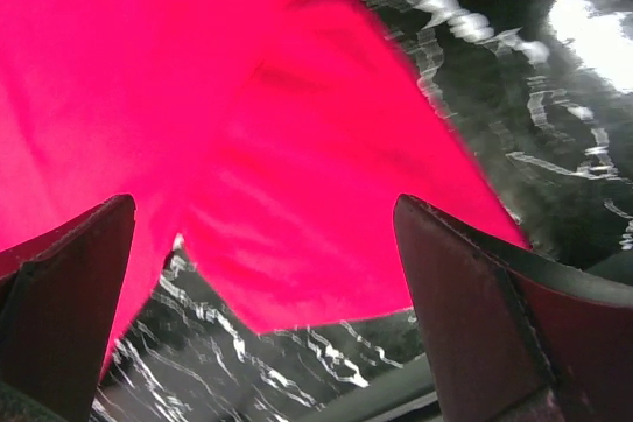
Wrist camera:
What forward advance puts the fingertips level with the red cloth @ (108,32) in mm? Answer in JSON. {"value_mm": 143}
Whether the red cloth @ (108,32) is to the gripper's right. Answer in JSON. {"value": false}
